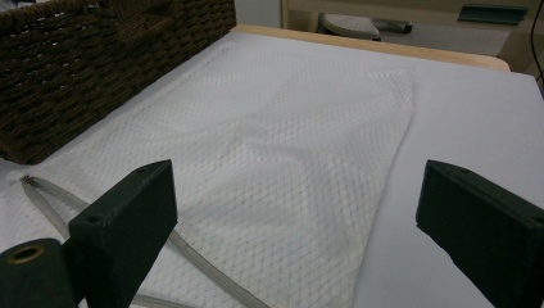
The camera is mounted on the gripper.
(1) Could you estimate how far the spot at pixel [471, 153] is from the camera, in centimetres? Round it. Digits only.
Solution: 24
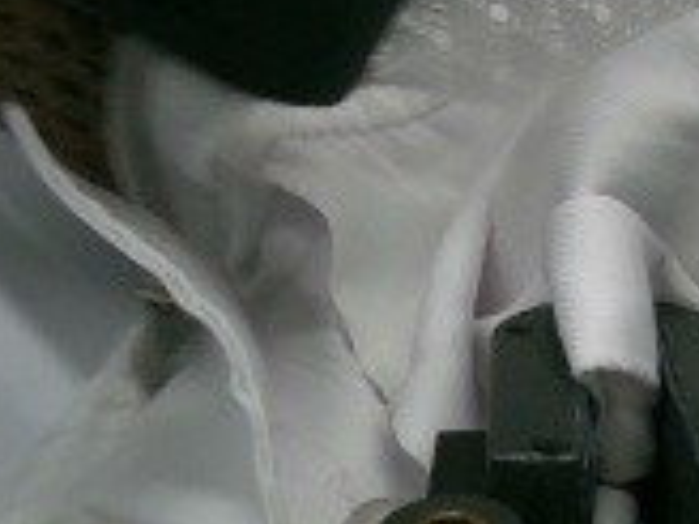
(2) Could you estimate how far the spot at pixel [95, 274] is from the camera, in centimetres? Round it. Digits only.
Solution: 23
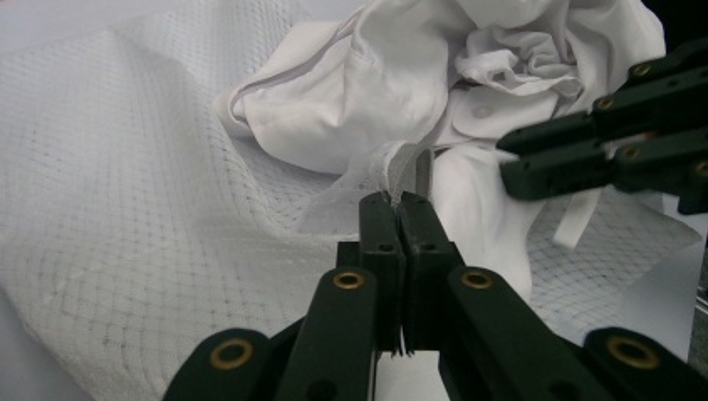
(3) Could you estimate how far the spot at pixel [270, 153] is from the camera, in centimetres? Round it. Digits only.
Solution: 20
